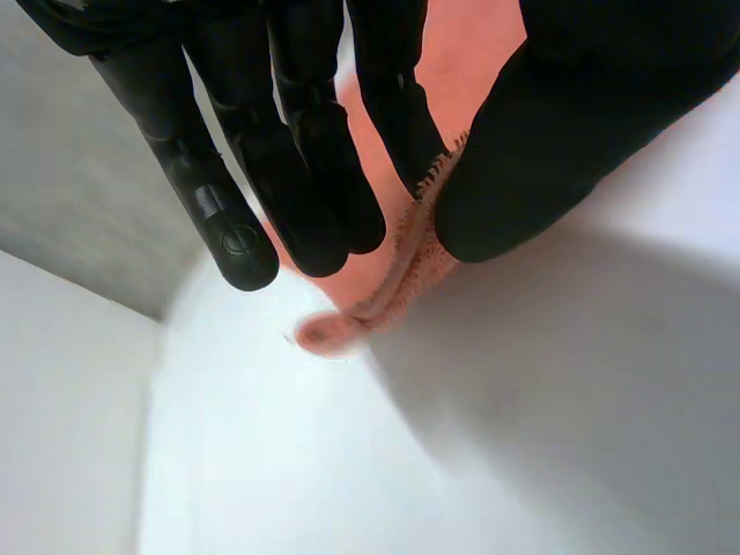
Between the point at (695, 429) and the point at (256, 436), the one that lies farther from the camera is the point at (256, 436).
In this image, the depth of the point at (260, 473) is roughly 234mm.
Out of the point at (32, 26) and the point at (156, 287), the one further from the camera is the point at (156, 287).
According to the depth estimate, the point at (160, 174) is 606mm from the camera.
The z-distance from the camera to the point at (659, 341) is 129mm.
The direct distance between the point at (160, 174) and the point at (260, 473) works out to 498mm.
